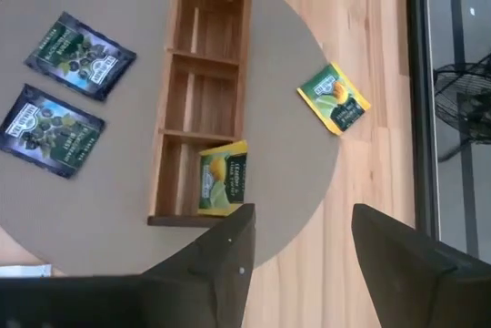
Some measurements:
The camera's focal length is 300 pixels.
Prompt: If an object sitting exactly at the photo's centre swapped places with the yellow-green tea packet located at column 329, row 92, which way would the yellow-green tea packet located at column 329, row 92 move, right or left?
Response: Left

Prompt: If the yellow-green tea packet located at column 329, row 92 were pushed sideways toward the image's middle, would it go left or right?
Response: Left

